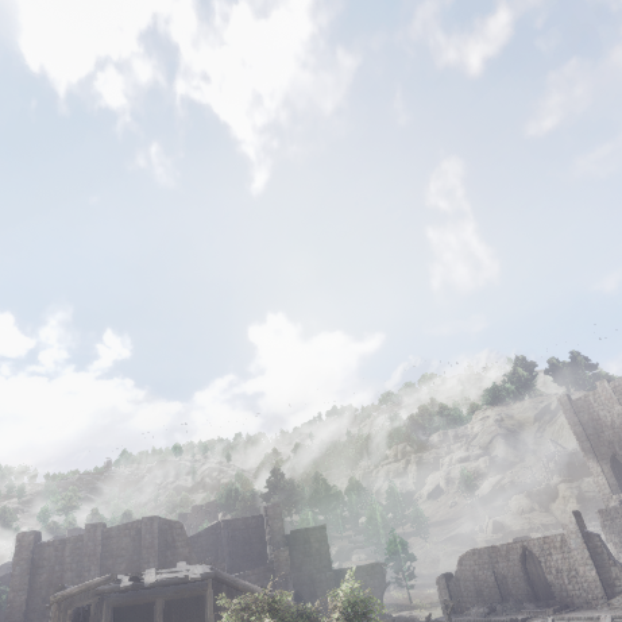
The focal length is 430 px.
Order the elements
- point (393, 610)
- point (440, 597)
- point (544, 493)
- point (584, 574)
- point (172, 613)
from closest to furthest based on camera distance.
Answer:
point (172, 613), point (584, 574), point (440, 597), point (393, 610), point (544, 493)

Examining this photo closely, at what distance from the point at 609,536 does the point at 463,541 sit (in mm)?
34792

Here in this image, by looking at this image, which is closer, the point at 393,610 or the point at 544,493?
the point at 393,610

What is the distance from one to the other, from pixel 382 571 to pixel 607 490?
88.8 ft

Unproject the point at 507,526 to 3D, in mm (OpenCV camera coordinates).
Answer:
(33439, 36865, 72113)

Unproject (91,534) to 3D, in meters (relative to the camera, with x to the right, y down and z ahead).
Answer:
(-17.17, 17.60, 33.24)

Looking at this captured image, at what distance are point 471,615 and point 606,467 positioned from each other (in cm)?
2507

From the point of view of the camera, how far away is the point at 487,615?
34.8 meters

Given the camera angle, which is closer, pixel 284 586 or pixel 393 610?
pixel 284 586

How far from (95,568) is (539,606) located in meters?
34.9

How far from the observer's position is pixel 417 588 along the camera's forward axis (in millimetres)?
59323

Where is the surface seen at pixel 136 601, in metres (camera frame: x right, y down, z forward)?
(-8.04, 13.48, 19.59)

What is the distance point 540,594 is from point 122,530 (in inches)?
1346

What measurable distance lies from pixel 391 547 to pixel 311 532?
1439 cm

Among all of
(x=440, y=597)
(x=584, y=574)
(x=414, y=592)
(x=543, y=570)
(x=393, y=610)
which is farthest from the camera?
(x=414, y=592)

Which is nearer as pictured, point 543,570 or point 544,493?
point 543,570

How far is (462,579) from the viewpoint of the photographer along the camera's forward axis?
39578mm

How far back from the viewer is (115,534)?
33725mm

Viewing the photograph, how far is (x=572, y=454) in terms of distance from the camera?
244ft

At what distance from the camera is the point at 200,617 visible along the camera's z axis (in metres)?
21.7

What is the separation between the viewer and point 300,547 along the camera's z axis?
46.3 m

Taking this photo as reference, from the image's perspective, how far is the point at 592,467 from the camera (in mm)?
49845

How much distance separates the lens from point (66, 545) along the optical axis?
109 feet
